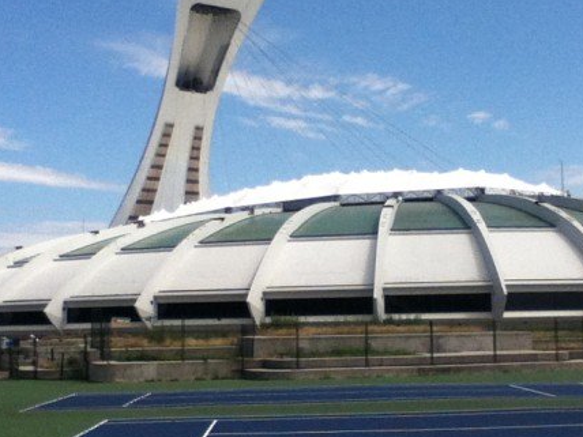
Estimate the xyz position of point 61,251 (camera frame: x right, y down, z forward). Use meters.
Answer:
(-13.48, 1.93, 57.04)

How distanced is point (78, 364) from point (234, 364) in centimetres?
636

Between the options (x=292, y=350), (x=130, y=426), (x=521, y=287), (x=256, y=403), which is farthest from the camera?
(x=521, y=287)

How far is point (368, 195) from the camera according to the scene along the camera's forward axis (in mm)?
55949

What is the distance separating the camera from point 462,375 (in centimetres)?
3101

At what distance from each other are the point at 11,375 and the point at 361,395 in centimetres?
1713

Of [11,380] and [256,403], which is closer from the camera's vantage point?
[256,403]

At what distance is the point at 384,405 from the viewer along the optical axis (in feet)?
72.4

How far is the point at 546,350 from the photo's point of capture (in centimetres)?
3482

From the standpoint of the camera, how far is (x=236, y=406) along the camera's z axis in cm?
2307

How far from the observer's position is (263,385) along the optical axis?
2899cm

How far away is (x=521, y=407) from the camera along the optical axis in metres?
20.8

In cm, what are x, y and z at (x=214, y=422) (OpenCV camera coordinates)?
(-156, 415, 1953)

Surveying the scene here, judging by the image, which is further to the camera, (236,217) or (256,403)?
(236,217)

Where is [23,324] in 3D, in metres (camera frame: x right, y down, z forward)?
(-13.88, 5.52, 50.45)

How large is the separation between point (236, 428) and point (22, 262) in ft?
140

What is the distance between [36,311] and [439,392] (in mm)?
30072

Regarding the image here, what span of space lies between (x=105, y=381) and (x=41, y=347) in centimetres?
914

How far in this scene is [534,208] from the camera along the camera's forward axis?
50.7m

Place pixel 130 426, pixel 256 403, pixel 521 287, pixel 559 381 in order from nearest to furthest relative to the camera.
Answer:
1. pixel 130 426
2. pixel 256 403
3. pixel 559 381
4. pixel 521 287

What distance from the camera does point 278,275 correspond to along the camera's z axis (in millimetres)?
45695

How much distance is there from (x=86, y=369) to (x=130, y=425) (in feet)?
50.4

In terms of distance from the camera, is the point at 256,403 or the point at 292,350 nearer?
the point at 256,403
